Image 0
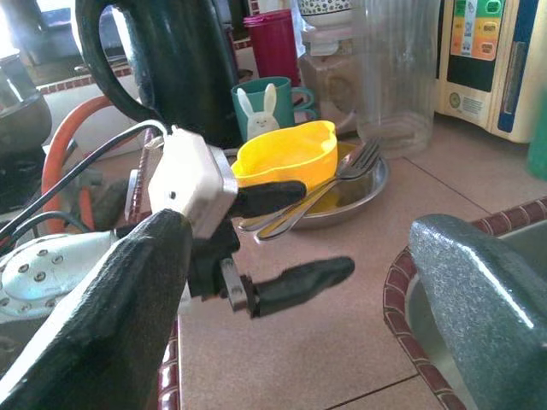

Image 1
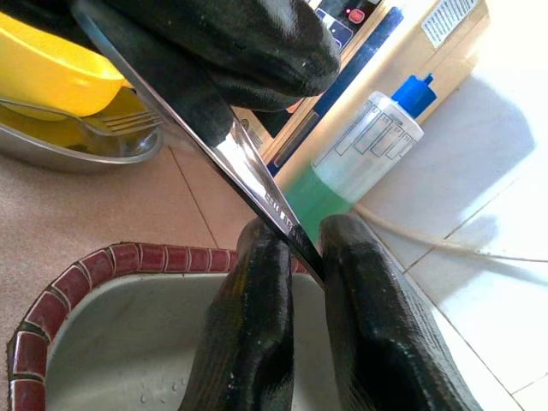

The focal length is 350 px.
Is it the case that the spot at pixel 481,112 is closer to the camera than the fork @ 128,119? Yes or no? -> no
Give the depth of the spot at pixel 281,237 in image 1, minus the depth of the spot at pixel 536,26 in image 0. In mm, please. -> -229 mm
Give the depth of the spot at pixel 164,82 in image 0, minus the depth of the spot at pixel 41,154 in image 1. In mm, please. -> 270 mm
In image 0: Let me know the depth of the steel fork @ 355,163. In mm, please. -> 366 mm
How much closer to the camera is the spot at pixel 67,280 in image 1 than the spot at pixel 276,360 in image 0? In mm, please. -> 50 mm
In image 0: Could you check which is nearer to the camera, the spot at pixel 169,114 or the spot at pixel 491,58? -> the spot at pixel 491,58
